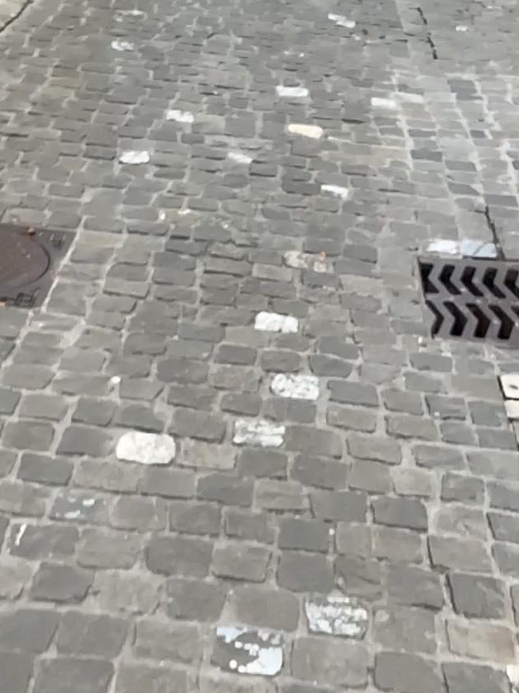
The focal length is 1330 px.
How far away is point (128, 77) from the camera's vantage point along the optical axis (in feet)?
15.4

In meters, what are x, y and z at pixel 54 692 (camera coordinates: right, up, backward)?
(-0.28, -0.47, -1.83)

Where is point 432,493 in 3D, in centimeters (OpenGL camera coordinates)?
(31, -27, -241)

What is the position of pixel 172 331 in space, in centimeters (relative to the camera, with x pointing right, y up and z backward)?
(-19, 3, -289)

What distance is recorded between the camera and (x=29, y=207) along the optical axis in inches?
138

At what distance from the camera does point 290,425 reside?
257 centimetres

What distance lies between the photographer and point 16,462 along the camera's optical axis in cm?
235

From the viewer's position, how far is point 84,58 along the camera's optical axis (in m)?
4.87

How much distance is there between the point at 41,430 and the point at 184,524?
383 millimetres

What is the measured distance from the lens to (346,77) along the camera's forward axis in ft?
16.1

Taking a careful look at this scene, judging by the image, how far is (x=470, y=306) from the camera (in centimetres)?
319

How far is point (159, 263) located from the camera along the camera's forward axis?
10.6ft

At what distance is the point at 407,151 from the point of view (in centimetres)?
419
